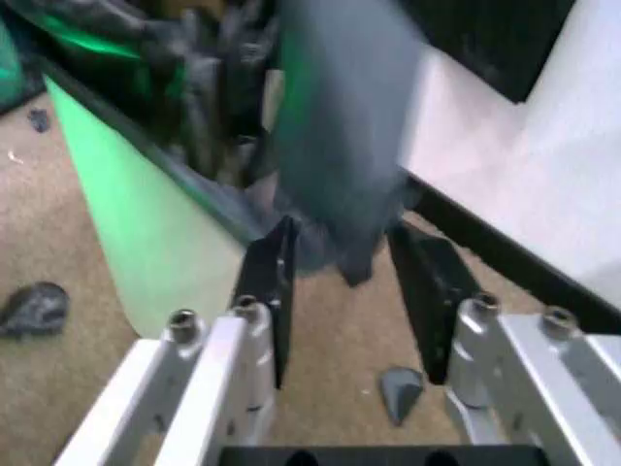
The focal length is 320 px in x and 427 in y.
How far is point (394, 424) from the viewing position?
0.372 meters

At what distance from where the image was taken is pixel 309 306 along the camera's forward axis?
0.450m

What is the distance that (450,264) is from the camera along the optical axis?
0.344 feet

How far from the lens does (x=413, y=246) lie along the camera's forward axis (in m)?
0.115

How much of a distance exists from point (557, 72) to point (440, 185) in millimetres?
198

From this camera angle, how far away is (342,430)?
36.1 cm

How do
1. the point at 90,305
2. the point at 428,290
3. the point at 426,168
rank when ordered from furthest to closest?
the point at 426,168
the point at 90,305
the point at 428,290

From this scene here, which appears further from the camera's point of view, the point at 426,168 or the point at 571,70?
the point at 426,168

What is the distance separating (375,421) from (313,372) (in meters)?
0.084

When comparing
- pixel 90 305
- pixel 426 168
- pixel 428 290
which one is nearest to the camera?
pixel 428 290

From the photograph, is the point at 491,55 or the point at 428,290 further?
the point at 491,55

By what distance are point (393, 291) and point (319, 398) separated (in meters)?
0.172

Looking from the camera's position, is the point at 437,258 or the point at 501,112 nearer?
the point at 437,258

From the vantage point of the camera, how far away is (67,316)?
381 millimetres

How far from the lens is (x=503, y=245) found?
1.737ft

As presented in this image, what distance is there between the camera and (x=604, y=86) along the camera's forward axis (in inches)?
15.99

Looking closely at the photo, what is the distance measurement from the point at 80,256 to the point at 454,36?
0.570 meters

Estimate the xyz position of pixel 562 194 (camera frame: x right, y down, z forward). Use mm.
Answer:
(384, -44, 472)

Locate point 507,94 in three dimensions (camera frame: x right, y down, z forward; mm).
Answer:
(267, -139, 418)

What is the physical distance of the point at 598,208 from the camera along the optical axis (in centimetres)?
45.5

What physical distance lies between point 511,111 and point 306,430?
443mm

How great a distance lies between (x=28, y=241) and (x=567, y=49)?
29.26 inches

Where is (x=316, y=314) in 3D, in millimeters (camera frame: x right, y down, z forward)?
(14, 84, 445)
